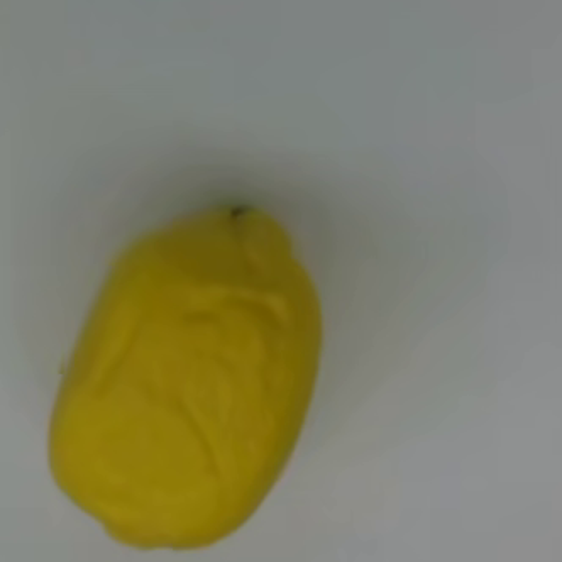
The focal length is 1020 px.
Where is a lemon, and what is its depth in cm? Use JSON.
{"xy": [188, 374], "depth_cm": 23.3}
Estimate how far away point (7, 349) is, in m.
0.289
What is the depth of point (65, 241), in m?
0.285
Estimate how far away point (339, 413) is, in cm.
29.2
